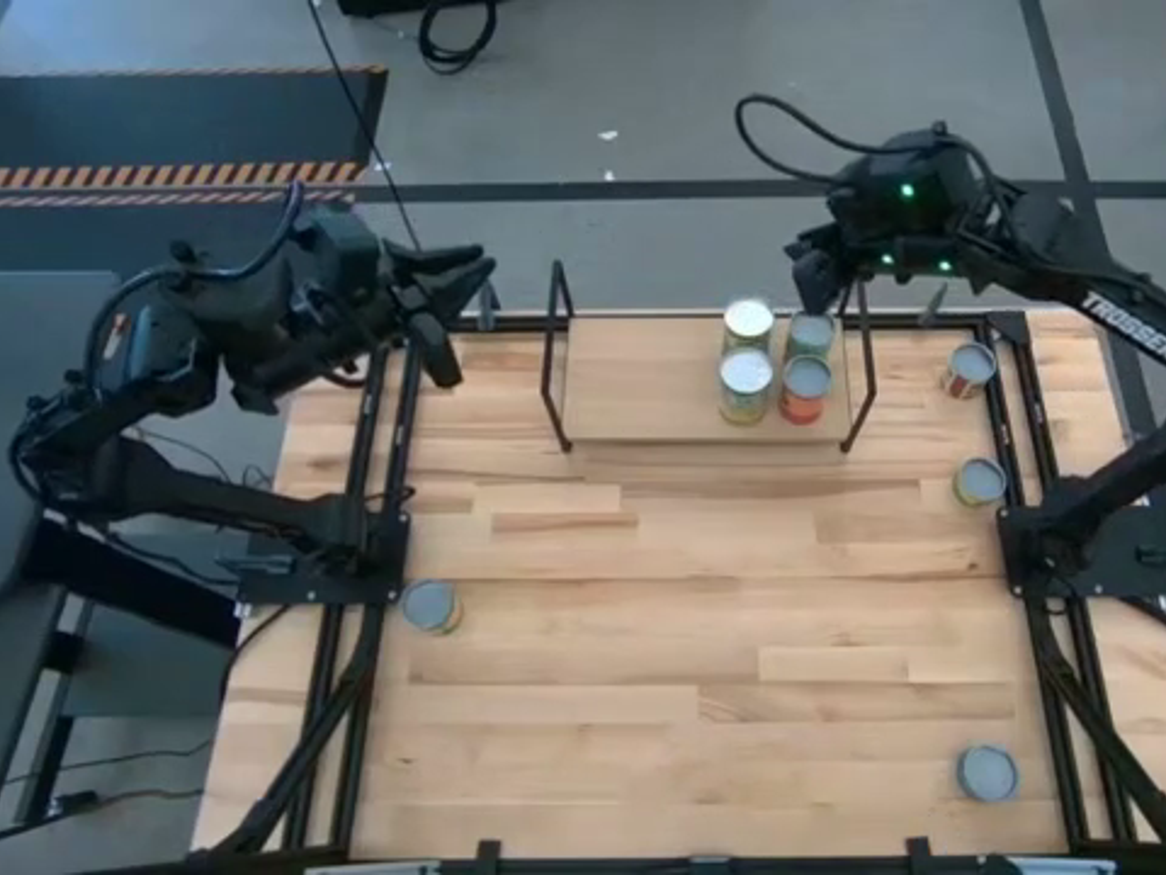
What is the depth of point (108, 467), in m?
0.709
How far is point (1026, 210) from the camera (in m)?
0.630
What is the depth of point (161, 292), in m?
0.492
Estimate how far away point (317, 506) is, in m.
0.894
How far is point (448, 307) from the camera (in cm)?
63.0
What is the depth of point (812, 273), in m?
0.707
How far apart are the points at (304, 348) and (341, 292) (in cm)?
5.1
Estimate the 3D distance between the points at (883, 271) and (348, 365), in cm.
47.9
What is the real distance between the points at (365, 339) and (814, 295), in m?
0.389
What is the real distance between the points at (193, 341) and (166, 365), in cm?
3.0
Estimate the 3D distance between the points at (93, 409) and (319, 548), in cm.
33.5
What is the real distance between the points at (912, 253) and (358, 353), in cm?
47.7
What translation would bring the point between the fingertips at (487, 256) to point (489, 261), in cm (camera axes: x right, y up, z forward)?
0.5, -0.7, -1.2
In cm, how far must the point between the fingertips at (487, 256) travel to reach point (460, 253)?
2.2
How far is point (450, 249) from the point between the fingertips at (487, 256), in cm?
3.0
